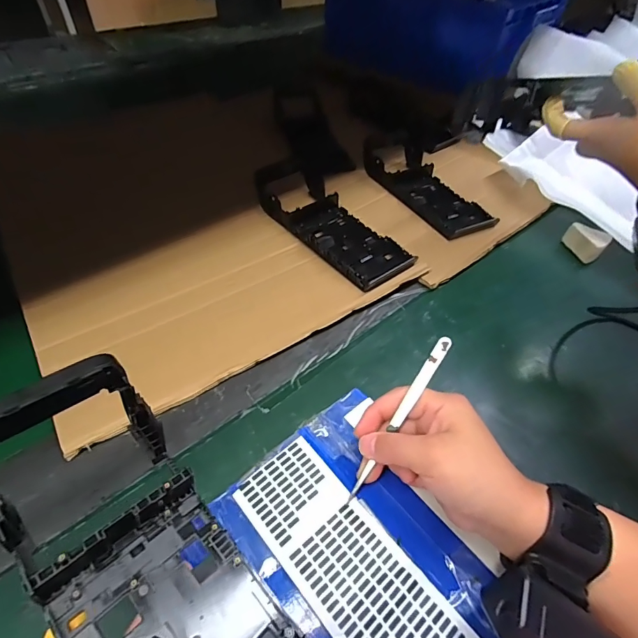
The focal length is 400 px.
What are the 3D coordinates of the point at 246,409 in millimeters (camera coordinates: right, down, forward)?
(-60, 76, 338)

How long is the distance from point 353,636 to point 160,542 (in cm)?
13.0

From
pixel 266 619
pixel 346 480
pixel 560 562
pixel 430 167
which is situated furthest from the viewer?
pixel 430 167

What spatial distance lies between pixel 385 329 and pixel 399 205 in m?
0.209

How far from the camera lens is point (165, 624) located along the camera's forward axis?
6.90 inches

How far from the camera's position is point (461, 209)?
534 millimetres

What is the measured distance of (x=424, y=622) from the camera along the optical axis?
0.242 meters

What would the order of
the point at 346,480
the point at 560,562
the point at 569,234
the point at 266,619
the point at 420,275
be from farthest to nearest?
the point at 569,234, the point at 420,275, the point at 346,480, the point at 560,562, the point at 266,619

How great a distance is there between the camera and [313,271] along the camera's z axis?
443mm

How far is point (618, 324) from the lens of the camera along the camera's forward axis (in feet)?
1.410

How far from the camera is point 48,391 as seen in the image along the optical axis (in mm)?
193

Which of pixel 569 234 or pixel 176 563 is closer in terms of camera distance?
pixel 176 563

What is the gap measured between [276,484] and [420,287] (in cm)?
25.8

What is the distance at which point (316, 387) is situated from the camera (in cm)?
35.8

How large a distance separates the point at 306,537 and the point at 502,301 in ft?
1.069

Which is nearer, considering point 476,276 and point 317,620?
point 317,620

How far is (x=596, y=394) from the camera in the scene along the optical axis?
0.368m

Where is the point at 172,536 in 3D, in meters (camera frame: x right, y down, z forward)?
(-0.072, 0.107, 0.198)

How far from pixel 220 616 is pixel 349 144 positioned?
2.121ft

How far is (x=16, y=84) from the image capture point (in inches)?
31.59

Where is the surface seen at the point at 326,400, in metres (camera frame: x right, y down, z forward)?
(0.006, 0.071, 0.351)

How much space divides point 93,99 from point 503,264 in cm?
83.0

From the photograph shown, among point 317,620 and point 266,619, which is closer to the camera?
point 266,619
